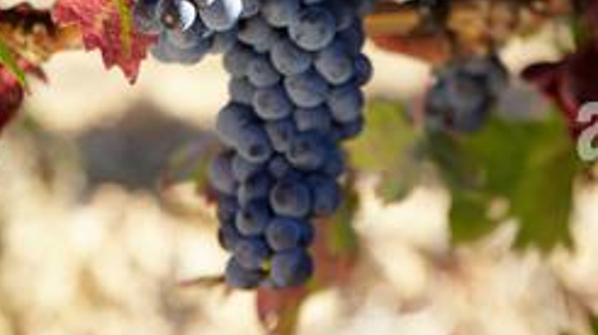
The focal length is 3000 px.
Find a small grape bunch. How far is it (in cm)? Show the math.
Position in the image: (465, 93)
Edges: (426, 127), (499, 61)
Apparent size = sqrt((499 - 426)^2 + (127 - 61)^2) = 98 px
True size: about 4.3 cm
Distance from the camera = focal length * true size / apparent size = 3000 * 4.3 / 98 = 131.6 cm
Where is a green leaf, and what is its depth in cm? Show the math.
Position in the image: (511, 180)
Edges: (438, 166), (572, 192)
Apparent size = sqrt((572 - 438)^2 + (192 - 166)^2) = 136 px
True size: about 6.7 cm
Distance from the camera = focal length * true size / apparent size = 3000 * 6.7 / 136 = 147.8 cm
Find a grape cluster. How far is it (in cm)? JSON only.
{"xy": [300, 59], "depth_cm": 103.1}
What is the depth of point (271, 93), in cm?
104.7
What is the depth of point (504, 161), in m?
1.51
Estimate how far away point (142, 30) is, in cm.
95.4
